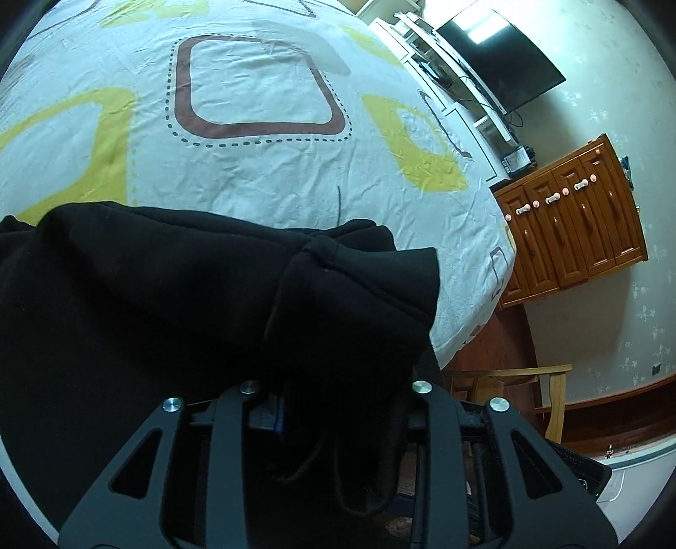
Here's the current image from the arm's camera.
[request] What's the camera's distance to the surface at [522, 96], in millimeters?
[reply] 884 millimeters
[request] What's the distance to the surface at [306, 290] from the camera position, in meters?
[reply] 0.093 meters
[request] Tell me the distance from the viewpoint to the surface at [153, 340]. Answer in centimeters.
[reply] 10.8 centimeters
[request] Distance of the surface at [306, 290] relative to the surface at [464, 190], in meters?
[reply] 0.444 meters
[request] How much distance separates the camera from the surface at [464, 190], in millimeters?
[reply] 424 millimeters
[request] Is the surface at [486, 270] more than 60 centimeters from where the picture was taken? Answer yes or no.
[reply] no
